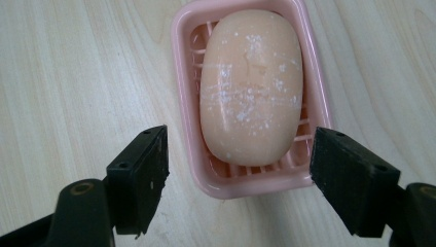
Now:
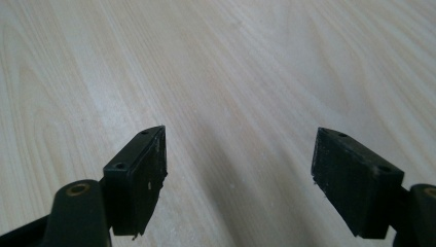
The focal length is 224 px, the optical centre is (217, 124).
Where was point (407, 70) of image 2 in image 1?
out of view
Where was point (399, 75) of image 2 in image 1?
out of view
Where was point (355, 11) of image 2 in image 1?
out of view
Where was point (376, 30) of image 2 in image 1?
out of view
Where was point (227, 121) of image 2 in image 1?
out of view
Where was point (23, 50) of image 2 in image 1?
out of view
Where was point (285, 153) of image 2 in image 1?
out of view
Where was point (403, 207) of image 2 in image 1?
on the gripper
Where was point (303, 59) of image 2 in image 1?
out of view
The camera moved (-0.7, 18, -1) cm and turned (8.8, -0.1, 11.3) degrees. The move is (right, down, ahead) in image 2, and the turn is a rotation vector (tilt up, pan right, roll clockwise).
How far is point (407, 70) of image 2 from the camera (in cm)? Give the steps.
In image 1: out of view, so can't triangulate
Estimated depth: about 13.1 cm
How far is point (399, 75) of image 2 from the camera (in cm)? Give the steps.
In image 1: out of view, so can't triangulate
Estimated depth: about 13.1 cm
